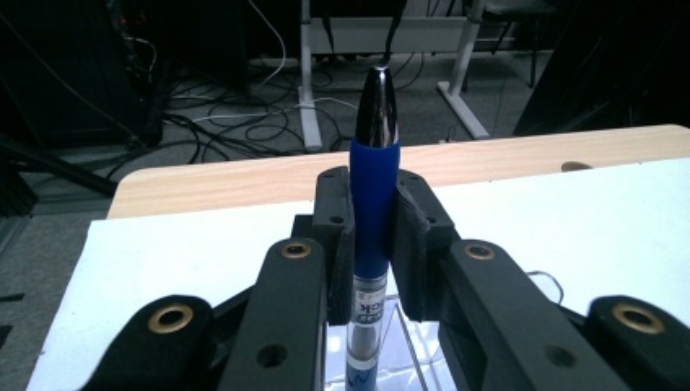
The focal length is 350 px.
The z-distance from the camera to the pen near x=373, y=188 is 0.1 m.
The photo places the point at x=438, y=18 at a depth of 1.5 m.
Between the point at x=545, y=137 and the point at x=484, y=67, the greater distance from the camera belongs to the point at x=484, y=67.
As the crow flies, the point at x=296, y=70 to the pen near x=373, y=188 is 1.9 m.
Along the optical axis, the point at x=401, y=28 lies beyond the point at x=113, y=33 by 0.4 m.
